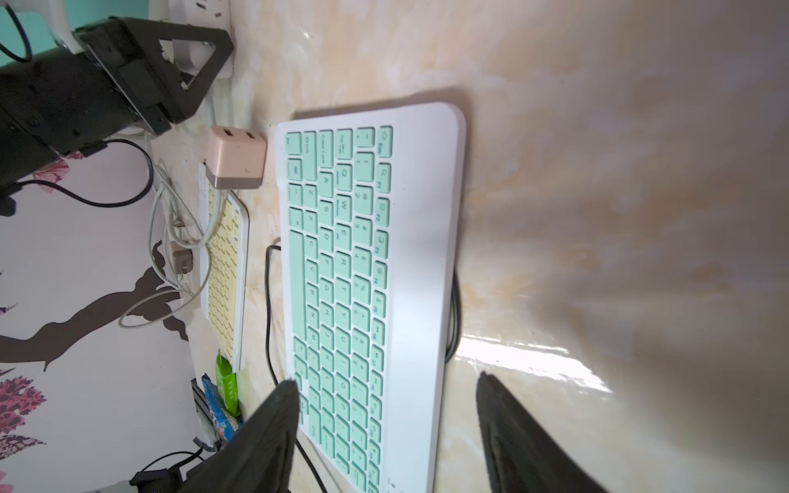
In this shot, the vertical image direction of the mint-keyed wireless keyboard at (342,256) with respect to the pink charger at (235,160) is down.
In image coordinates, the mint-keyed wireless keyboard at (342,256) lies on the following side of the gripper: left.
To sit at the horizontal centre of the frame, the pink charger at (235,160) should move right.
